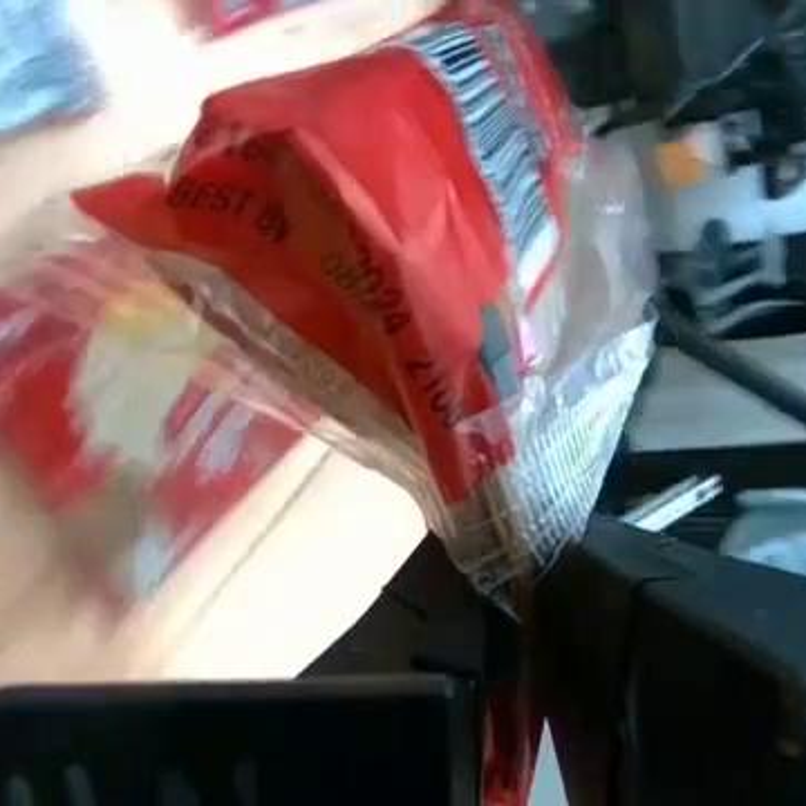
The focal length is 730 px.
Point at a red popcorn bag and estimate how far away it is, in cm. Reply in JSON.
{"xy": [386, 222], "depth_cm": 7.6}
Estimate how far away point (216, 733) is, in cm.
3.6
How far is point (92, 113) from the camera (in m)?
0.242
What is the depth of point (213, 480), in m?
0.274
